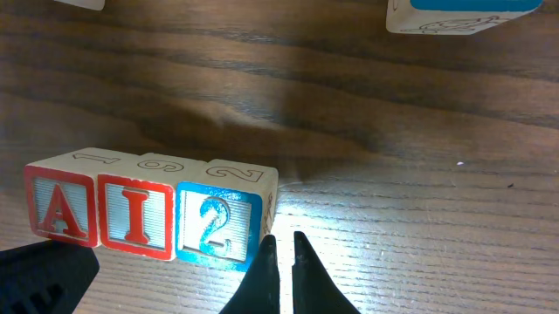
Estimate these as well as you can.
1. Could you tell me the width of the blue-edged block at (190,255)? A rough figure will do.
About 0.03 m across.
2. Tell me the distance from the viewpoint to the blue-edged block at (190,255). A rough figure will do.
The camera is 0.10 m from the blue-edged block at (190,255).
